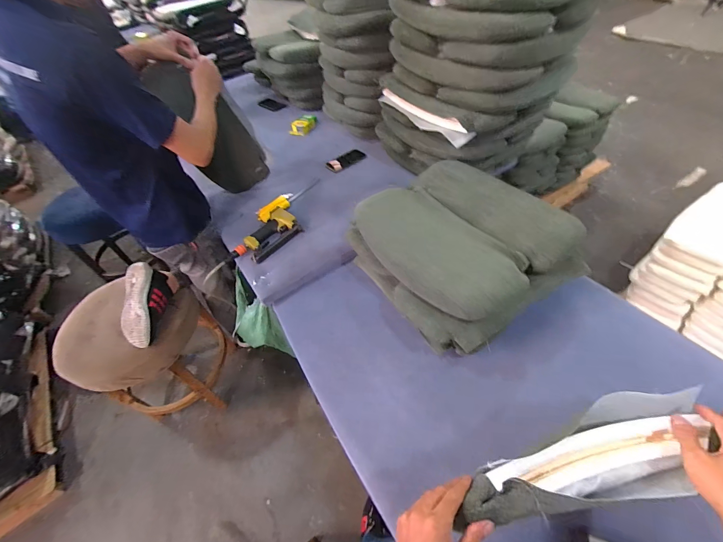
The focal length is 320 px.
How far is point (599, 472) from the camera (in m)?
0.393
